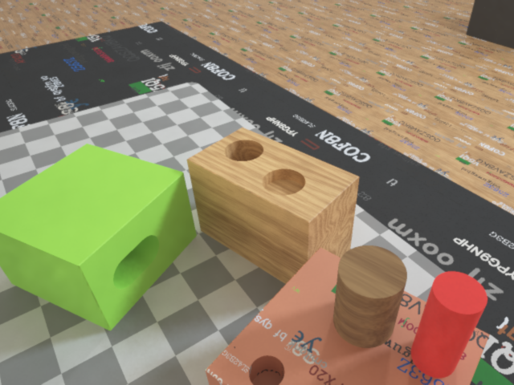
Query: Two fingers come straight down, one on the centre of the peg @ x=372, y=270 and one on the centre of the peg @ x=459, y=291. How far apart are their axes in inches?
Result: 1.1
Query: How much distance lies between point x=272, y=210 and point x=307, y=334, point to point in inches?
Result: 3.0
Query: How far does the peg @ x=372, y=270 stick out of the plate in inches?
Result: 1.2
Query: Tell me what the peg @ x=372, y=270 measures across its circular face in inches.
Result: 0.9
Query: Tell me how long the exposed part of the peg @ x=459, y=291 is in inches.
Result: 1.5
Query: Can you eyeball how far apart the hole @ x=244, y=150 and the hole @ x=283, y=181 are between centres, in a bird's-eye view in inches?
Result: 1.6
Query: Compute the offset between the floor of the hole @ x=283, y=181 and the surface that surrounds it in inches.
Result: 0.3
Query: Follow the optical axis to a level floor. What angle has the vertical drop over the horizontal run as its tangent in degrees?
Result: 39
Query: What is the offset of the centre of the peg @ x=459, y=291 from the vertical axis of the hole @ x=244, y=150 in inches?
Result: 6.1
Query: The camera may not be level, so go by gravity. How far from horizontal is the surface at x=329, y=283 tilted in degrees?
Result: 0
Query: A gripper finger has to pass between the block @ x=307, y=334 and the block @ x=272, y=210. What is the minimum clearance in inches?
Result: 0.5
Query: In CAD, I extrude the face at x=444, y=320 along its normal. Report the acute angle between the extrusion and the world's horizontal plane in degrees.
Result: 0
